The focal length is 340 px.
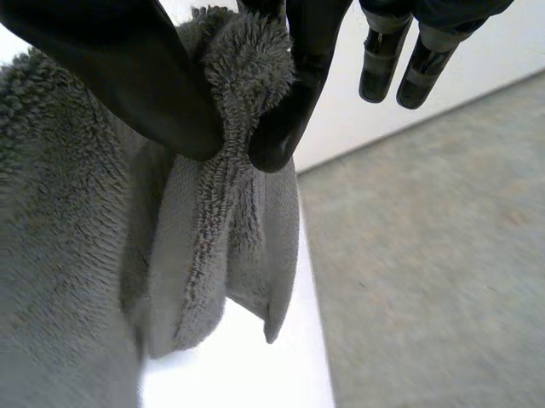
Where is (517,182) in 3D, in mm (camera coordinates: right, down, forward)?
(482, -37, 646)

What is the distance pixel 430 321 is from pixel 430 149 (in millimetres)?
397

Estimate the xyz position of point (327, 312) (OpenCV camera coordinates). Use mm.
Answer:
(120, 231, 696)

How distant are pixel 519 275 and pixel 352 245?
0.30 m

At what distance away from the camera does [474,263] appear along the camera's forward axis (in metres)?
0.61

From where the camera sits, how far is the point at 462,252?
2.061ft

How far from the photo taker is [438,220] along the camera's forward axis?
2.244 feet

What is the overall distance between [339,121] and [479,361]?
55.0 cm

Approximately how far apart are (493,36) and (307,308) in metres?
0.65

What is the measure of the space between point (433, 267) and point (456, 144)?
0.981ft

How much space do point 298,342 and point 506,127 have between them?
628 mm

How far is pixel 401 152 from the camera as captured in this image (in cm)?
81.8

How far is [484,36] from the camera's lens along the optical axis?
0.66 metres

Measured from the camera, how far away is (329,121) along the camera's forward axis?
798mm

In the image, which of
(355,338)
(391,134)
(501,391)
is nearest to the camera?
(501,391)

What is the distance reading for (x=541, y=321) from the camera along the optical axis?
1.705 ft

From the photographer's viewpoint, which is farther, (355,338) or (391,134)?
(391,134)

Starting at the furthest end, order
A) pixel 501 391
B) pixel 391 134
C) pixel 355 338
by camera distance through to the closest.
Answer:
pixel 391 134 → pixel 355 338 → pixel 501 391

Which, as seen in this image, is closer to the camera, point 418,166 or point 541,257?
point 541,257

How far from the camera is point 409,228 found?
27.80 inches

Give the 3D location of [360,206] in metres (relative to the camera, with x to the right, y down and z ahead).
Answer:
(0.215, 0.013, 0.794)

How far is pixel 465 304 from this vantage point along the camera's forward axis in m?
0.58

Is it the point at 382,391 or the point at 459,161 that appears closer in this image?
the point at 382,391
